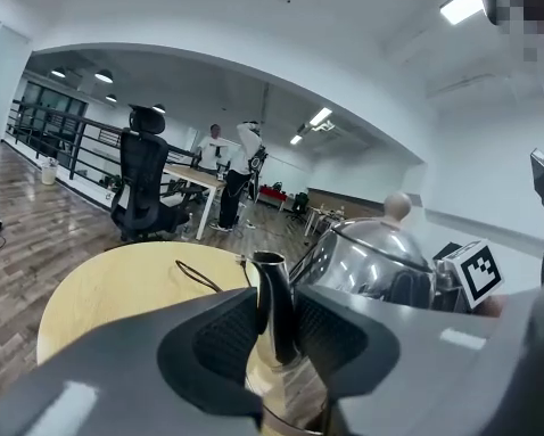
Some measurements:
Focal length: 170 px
range to point (373, 89): 1.7 m
point (421, 140) depth beyond point (205, 253): 1.3 m
range to point (326, 216): 3.6 m
point (213, 244) compared to point (275, 167), nearer: point (213, 244)
point (326, 130) depth estimate: 3.9 m
